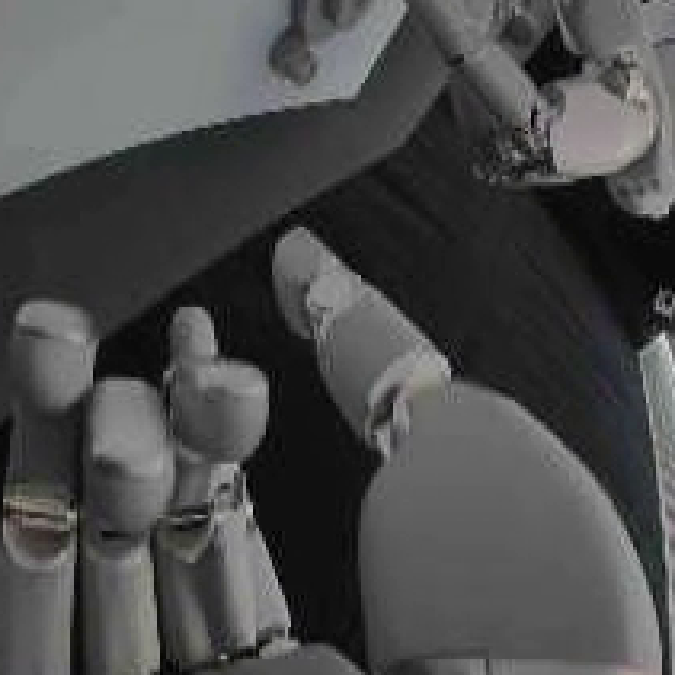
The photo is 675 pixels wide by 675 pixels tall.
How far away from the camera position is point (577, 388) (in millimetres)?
1889

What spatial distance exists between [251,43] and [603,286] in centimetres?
302.5

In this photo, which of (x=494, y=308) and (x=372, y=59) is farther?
(x=494, y=308)

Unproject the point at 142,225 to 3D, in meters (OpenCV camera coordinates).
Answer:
(-0.111, -0.054, 0.232)

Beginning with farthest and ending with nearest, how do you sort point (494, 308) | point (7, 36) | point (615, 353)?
point (615, 353)
point (494, 308)
point (7, 36)

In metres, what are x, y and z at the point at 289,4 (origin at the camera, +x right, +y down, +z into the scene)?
(-0.020, -0.127, 0.184)

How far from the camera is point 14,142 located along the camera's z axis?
0.355 feet

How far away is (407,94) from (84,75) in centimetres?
48.3

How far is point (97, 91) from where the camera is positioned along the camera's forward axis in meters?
0.127

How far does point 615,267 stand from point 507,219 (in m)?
1.052

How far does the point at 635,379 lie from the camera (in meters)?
2.396

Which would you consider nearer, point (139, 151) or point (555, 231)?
point (139, 151)

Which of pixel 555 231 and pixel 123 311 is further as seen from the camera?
pixel 555 231

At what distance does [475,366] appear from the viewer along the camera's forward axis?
151.2cm

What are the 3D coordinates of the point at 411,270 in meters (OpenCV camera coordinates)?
(0.260, -0.192, 1.523)

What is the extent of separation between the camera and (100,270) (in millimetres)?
218

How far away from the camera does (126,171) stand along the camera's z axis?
0.630 feet

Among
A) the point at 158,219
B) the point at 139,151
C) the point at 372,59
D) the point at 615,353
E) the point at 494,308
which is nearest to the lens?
the point at 139,151

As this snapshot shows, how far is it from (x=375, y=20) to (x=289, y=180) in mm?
148

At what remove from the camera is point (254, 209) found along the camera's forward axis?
1.197 ft

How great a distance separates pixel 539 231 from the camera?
2.288 m

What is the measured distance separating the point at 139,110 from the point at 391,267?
135.2cm

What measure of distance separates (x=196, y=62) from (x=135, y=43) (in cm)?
3.7
